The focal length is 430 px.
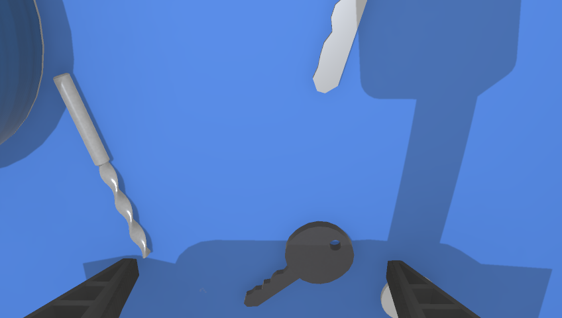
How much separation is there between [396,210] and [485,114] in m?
0.039

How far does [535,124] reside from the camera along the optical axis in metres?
0.126

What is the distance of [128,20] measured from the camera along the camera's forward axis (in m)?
0.118

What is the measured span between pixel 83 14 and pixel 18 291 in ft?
0.339

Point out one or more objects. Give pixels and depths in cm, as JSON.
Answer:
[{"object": "key", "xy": [308, 260], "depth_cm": 14.3}]

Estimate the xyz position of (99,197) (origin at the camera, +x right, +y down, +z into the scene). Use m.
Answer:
(-0.059, 0.013, 0.140)

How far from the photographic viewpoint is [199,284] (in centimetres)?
15.2

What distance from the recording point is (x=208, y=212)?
141mm

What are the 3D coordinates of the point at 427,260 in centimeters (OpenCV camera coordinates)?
(4.9, 3.4, 14.5)

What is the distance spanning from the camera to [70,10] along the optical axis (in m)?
0.118

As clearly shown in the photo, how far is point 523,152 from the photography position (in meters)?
0.129

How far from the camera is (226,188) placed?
13.7cm

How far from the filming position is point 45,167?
136 millimetres
